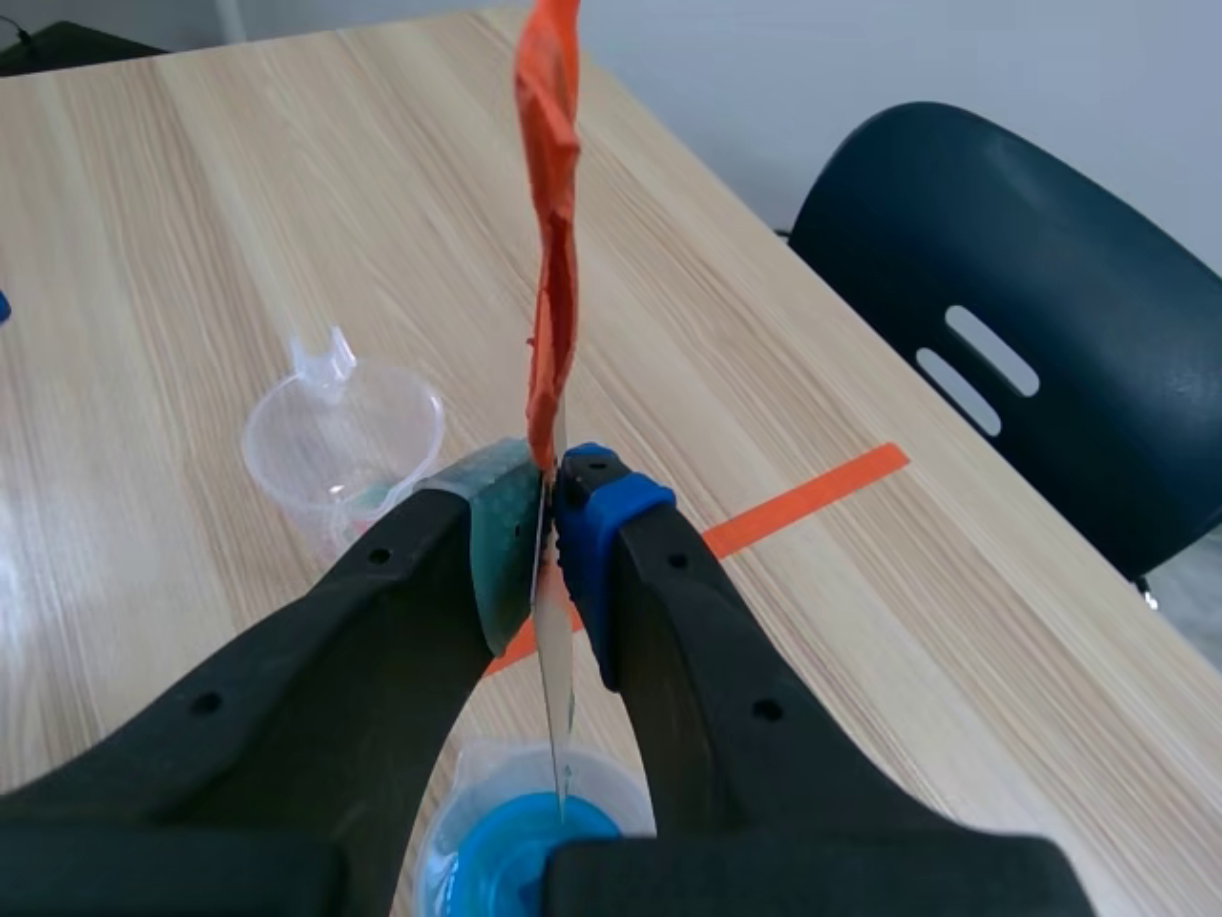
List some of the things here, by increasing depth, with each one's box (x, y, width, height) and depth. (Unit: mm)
blue round lid: [443, 793, 176, 124]; 318 mm
clear plastic container: [414, 741, 241, 176]; 320 mm
clear plastic cup: [242, 329, 201, 231]; 419 mm
orange tape strip: [485, 443, 424, 233]; 456 mm
dark blue chair: [790, 103, 432, 476]; 587 mm

